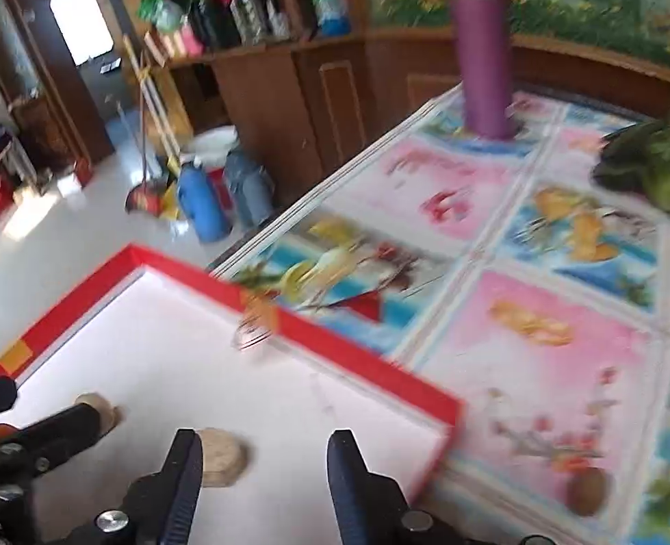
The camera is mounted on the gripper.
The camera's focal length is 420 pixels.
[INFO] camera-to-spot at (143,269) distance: 30 cm
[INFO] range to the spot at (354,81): 135 cm
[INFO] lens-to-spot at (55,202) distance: 270 cm
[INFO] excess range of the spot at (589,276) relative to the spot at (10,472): 17 cm
